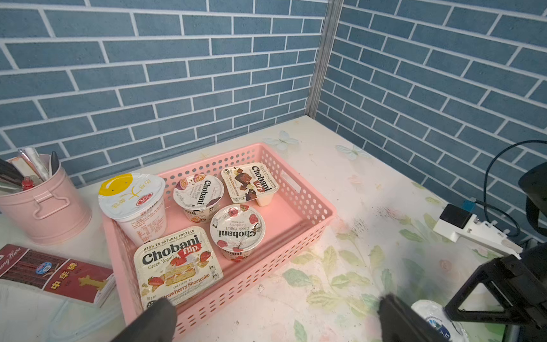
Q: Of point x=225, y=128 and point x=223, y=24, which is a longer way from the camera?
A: point x=225, y=128
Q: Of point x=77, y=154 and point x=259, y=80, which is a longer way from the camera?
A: point x=259, y=80
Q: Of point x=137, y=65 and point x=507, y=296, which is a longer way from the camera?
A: point x=137, y=65
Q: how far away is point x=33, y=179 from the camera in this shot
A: 12.8 inches
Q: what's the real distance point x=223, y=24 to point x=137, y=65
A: 8.3 inches
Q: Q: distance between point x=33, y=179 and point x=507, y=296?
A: 26.0 inches
